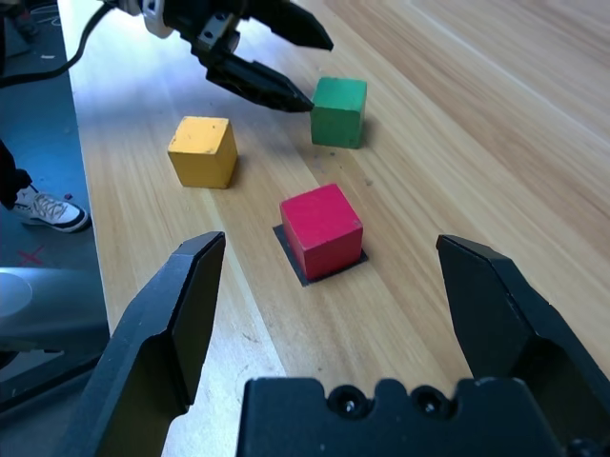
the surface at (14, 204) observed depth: 125 centimeters
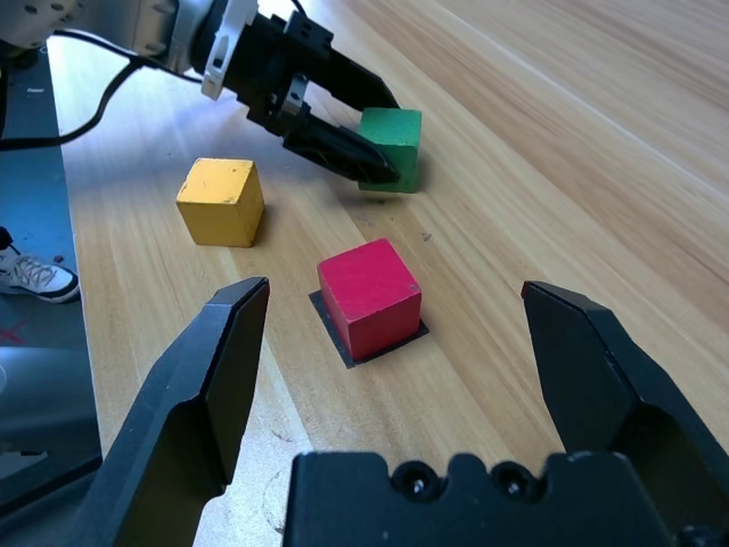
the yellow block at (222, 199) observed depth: 27 centimeters
